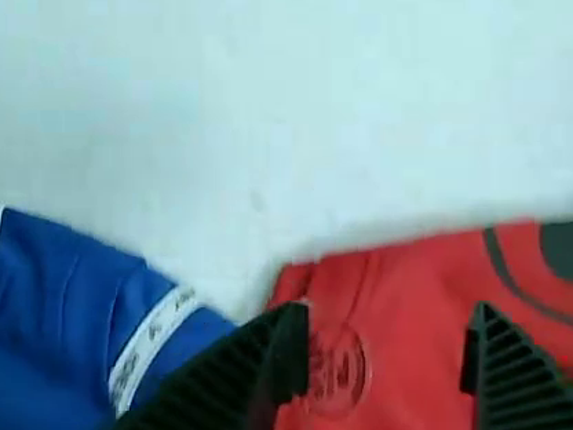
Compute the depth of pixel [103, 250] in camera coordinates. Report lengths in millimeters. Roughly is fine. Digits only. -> 226
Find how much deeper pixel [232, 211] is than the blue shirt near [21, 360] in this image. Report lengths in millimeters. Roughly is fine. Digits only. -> 35
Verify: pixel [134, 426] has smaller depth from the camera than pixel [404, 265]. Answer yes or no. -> yes
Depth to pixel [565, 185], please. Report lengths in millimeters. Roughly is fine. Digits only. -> 214
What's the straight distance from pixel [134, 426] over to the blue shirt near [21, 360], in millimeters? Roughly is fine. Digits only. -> 116
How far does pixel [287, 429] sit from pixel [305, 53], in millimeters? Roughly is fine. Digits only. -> 131
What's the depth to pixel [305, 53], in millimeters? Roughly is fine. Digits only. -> 222
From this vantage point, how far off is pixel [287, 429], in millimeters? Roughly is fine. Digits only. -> 212
